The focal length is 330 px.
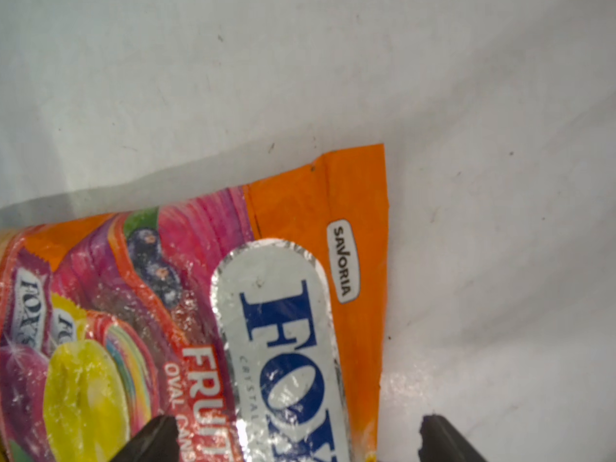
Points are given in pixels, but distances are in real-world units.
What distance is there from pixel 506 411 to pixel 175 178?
14.2cm

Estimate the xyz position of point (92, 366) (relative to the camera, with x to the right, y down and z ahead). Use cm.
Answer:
(-6.9, 4.0, 9.9)

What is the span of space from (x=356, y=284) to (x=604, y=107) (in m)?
0.089

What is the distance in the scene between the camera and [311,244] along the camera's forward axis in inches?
3.63

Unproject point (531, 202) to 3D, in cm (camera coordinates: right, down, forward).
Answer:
(7.1, -0.8, 10.7)

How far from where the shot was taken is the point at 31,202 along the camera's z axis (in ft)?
0.387

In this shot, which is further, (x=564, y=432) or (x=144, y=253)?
(x=564, y=432)

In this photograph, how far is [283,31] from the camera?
104 mm

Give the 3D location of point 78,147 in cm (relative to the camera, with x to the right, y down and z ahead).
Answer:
(-8.1, -2.7, 11.4)

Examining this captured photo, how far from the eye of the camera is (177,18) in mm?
105

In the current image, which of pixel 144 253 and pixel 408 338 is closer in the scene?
pixel 144 253

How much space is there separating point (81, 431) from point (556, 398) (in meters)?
0.164

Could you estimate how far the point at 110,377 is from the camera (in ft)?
0.326

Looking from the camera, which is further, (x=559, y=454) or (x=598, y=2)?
(x=559, y=454)

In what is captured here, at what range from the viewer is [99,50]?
4.27 inches

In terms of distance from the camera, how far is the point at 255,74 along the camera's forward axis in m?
0.107

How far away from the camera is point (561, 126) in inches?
4.07

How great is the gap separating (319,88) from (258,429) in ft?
0.331

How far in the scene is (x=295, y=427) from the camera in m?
0.096

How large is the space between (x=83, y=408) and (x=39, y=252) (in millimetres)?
49

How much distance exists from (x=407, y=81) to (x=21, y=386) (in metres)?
0.156
